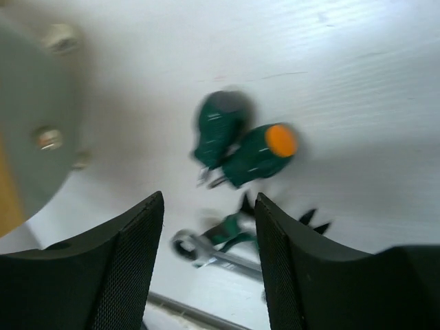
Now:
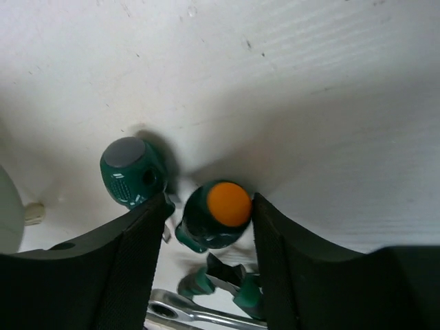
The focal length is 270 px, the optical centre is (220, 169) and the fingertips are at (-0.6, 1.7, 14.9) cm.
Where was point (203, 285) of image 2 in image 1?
[229, 228]
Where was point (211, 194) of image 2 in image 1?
[268, 131]
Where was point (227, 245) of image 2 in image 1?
[273, 173]
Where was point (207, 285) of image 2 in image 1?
[233, 228]
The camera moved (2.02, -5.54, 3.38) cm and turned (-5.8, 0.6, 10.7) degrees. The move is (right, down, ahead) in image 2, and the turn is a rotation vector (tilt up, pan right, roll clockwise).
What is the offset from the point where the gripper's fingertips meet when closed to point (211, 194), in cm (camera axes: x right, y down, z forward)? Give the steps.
In image 1: (268, 131)
Lens distortion: small
With the camera's turn undone = (268, 131) rotated by (5.8, -0.6, -10.7) degrees = (255, 95)
Shift in y = 95 − 194 = -99 px
Pixels from centre = 95 − 169 = -74 px
Depth = (focal length × move down − pixels from centre × move ahead) ÷ shift = (270 × (-5.54) − (-74) × 3.38) ÷ (-99) = (-1495.8 − (-250.12)) ÷ (-99) = -1245.68 ÷ (-99) = 12.6 cm
Right of the camera = (x − centre x) × depth ÷ focal length = (211 − 220) × 12.6 ÷ 270 = -0.4 cm
Down from the camera = (y − centre y) × depth ÷ focal length = (194 − 169) × 12.6 ÷ 270 = 1.2 cm
Offset = (right, down, depth) − fingertips = (-0.4, 1.2, 12.6) − (-0.6, 1.7, 14.9) = (0.2, -0.5, -2.3) cm
If I closed now, would that point be between the fingertips? no
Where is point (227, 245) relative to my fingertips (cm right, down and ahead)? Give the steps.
In image 1: (273, 173)
Lens distortion: small
With the camera's turn undone = (273, 173) rotated by (5.8, -0.6, -10.7) degrees = (268, 136)
Shift in y = 136 − 245 = -109 px
Pixels from centre = 136 − 169 = -33 px
Depth = (focal length × move down − pixels from centre × move ahead) ÷ shift = (270 × (-5.54) − (-33) × 3.38) ÷ (-109) = (-1495.8 − (-111.54)) ÷ (-109) = -1384.26 ÷ (-109) = 12.7 cm
Right of the camera = (x − centre x) × depth ÷ focal length = (227 − 220) × 12.7 ÷ 270 = 0.3 cm
Down from the camera = (y − centre y) × depth ÷ focal length = (245 − 169) × 12.7 ÷ 270 = 3.6 cm
Offset = (right, down, depth) − fingertips = (0.3, 3.6, 12.7) − (-0.6, 1.7, 14.9) = (0.9, 1.9, -2.2) cm
If I closed now, would that point be between the fingertips? maybe
